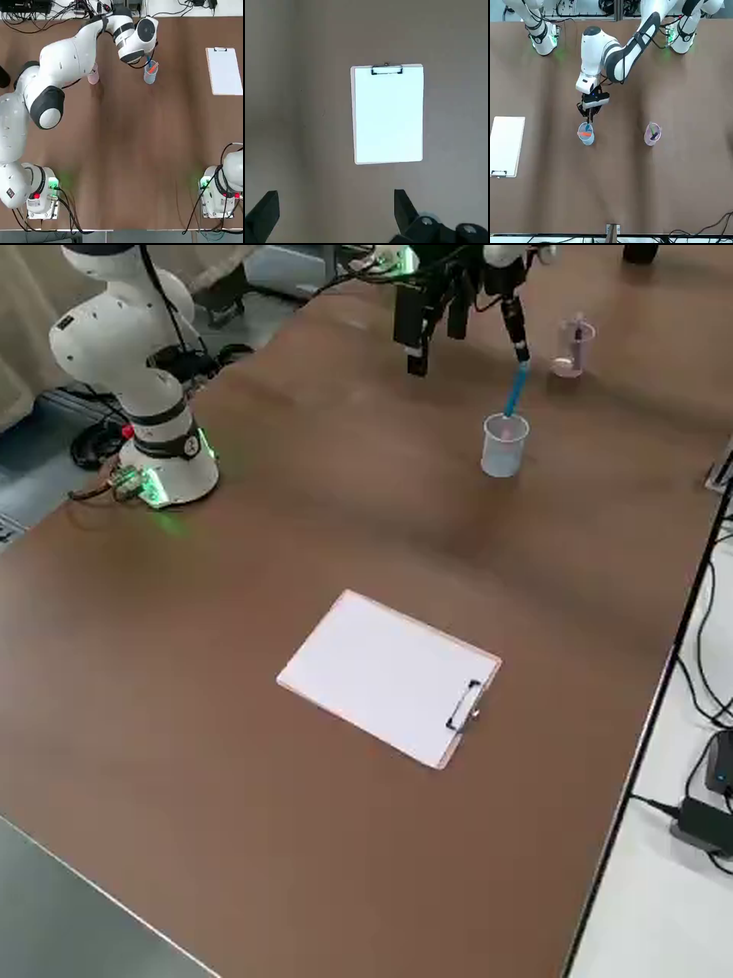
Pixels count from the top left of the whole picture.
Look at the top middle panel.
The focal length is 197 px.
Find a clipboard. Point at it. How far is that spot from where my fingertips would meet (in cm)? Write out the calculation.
Where the fingertips would meet: pixel (338, 191), depth: about 15.6 cm
Clipboard: pixel (388, 114), depth: about 61.6 cm
Ahead = object depth - fingertip depth = 61.6 - 15.6 = 46.0 cm
Right of the fingertips: about 13.1 cm
Down from the fingertips: about -8.0 cm
Total distance = sqrt(ahead^2 + right^2 + down^2) = sqrt(46.0^2 + 13.1^2 + (-8.0)^2) = 48.5 cm
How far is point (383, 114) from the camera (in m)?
0.616
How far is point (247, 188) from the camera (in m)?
0.634
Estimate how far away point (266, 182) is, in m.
0.634
